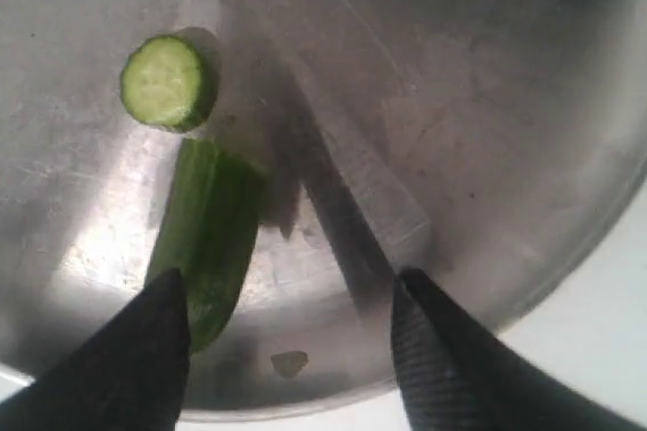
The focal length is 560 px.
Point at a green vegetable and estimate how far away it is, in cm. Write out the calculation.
Pixel: (208, 231)
Edges: (158, 235), (249, 259)
Apparent span = √((249 − 158)² + (259 − 235)²) = 94 px
Real span ≈ 2.4 cm
Distance = focal length × real span / apparent span = 560 × 2.4 / 94 = 14.3 cm
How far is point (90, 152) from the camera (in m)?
0.16
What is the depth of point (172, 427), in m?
0.11
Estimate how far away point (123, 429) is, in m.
0.08
